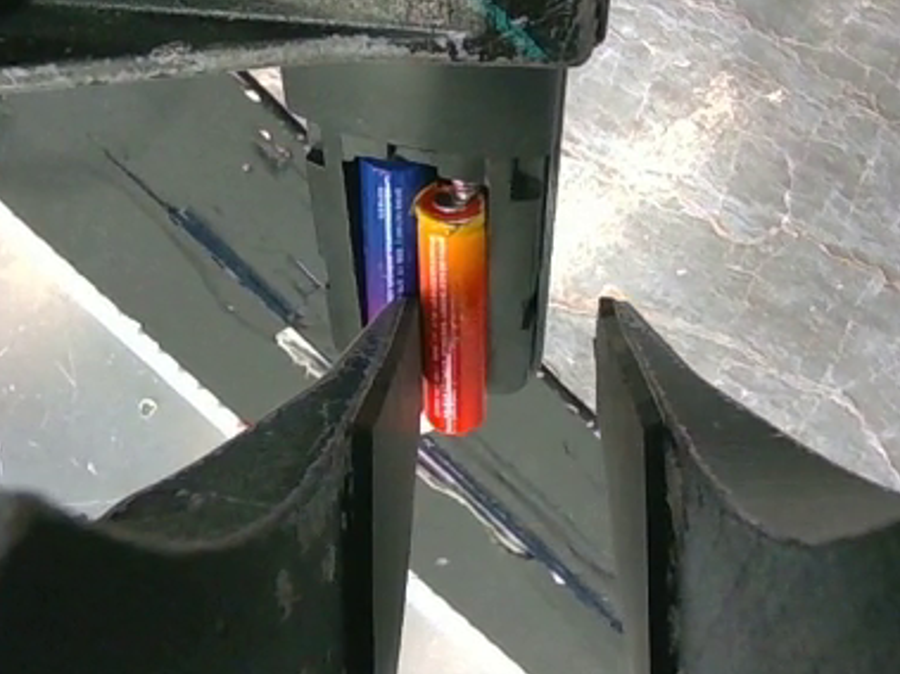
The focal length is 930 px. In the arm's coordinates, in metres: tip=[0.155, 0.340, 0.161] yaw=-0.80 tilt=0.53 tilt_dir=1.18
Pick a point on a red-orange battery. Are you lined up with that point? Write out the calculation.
Red-orange battery: at (447, 210)
Where the gripper would land: (506, 314)
Offset right in the picture ~ -0.006 m
Offset up in the picture ~ 0.023 m
Picture right, in the arm's axes = (cos(yaw), sin(yaw)) = (cos(-0.80), sin(-0.80)) = (0.697, -0.717)
Picture up, in the arm's axes = (-sin(yaw), cos(yaw)) = (0.717, 0.697)
Move = offset right * picture right + offset up * picture up = -0.006 * (0.697, -0.717) + 0.023 * (0.717, 0.697) = (0.012, 0.020) m
New position = tip + move = (0.155, 0.340) + (0.012, 0.020) = (0.167, 0.360) m
Length of the move = sqrt(0.012**2 + 0.020**2) = 0.023 m
Lined up (within 0.02 m)? 0.023 >= 0.02, so no
